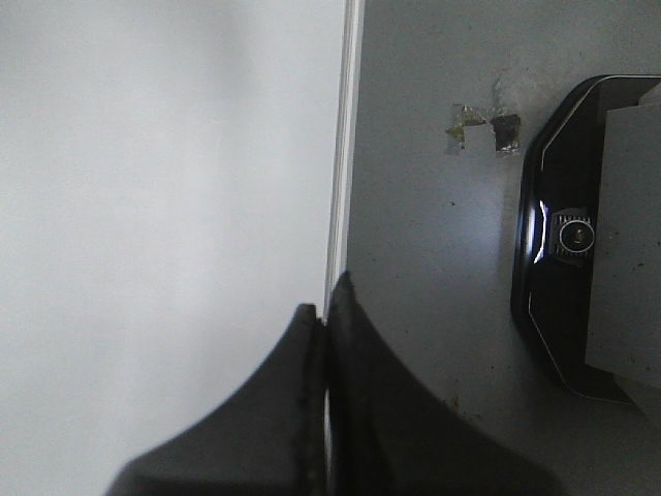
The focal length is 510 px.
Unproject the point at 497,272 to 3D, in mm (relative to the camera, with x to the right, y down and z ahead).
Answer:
(316, 90, 966)

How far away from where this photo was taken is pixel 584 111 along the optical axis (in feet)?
2.71

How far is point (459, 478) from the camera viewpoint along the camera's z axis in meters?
0.06

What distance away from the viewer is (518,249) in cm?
94.5

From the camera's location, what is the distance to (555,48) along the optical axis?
0.94 metres

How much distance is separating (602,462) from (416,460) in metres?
1.07

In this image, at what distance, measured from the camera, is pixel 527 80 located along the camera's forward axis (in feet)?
3.12

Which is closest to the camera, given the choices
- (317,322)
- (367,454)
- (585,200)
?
(367,454)

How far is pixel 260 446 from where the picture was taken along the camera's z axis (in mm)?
65

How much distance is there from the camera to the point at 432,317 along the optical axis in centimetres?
99.1

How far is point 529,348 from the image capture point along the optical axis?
95.4 centimetres

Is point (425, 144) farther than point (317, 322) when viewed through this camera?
Yes

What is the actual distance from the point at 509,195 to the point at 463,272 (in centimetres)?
16.9

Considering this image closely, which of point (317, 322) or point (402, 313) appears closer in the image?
point (317, 322)

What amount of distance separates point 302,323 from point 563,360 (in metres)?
0.84

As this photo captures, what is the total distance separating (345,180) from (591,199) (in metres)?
0.59

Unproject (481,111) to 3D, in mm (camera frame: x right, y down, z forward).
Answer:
(287, -217, 969)

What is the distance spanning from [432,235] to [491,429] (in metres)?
0.39

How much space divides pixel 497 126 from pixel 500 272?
0.906 ft

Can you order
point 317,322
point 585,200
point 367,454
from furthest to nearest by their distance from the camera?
point 585,200
point 317,322
point 367,454

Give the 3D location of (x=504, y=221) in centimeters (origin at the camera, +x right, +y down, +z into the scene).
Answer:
(32.8, -0.6, 96.3)

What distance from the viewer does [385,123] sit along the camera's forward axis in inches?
39.34

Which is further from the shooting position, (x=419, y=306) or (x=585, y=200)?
(x=419, y=306)
